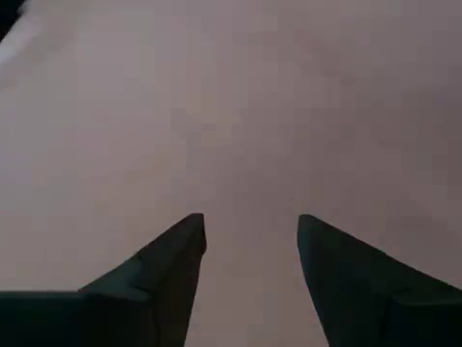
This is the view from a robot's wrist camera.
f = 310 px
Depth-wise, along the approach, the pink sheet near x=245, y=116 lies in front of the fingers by 0.047 m.
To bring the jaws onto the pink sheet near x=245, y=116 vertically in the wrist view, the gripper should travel 0.033 m up.
